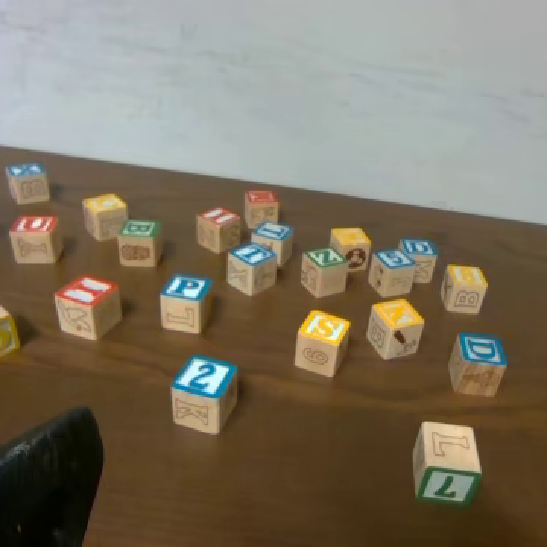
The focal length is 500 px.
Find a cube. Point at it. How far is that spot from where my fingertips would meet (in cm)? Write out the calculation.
Where the fingertips would meet: at (343, 452), depth ~ 9.5 cm
Cube: at (445, 448), depth ~ 26.7 cm
Forward = object depth - fingertip depth = 26.7 - 9.5 = 17.2 cm
Right of the fingertips ~ 5.5 cm
Down from the fingertips ~ 6.2 cm
Distance = sqrt(forward**2 + right**2 + down**2) = sqrt(17.2**2 + 5.5**2 + 6.2**2) = 19.1 cm
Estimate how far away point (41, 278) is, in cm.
39.4
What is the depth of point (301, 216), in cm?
55.3
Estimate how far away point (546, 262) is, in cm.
54.7
